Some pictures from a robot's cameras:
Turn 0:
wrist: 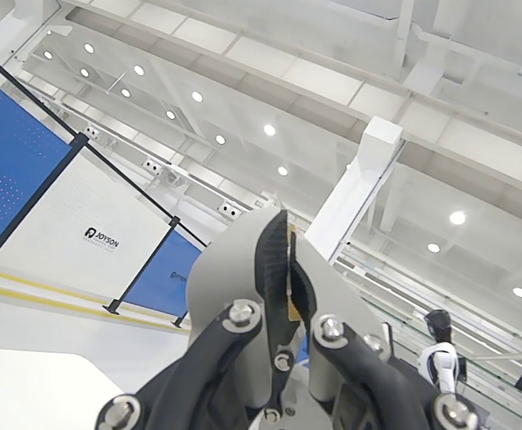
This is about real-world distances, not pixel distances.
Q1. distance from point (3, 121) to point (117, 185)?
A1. My estimate is 0.97m.

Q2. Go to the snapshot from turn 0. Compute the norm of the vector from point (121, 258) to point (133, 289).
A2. Looks like 0.52m.

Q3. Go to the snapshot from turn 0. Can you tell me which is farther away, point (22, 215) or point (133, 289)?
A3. Point (133, 289) sits farther back.

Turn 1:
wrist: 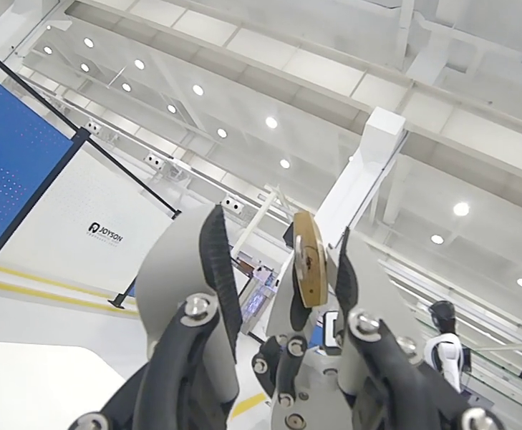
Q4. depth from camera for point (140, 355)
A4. Approximately 2.67m.

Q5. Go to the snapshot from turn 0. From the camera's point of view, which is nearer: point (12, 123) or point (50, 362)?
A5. It's point (50, 362).

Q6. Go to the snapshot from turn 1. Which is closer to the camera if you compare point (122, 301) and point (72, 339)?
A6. Going with point (72, 339).

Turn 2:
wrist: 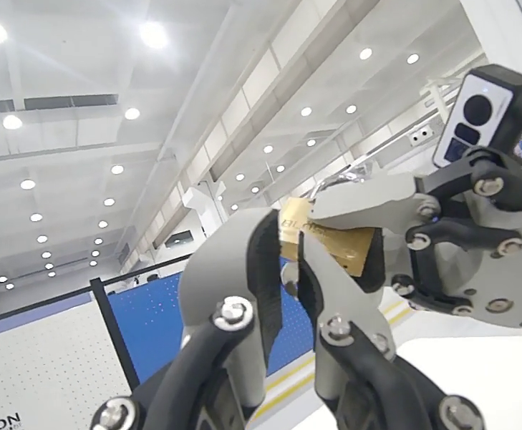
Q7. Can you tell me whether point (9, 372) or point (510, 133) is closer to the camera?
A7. Going with point (510, 133).

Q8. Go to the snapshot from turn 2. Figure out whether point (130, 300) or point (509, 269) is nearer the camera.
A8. Point (509, 269) is in front.

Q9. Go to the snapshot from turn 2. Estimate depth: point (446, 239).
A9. Depth: 0.13m.

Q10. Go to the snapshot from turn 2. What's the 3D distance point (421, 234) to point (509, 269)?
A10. Close to 0.04m.

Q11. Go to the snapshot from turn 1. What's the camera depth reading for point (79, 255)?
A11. The depth is 2.94m.

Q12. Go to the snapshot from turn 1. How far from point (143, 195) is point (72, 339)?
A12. Looks like 1.39m.

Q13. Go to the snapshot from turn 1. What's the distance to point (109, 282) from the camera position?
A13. Roughly 3.39m.

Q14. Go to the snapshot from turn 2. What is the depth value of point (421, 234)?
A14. Around 0.13m.

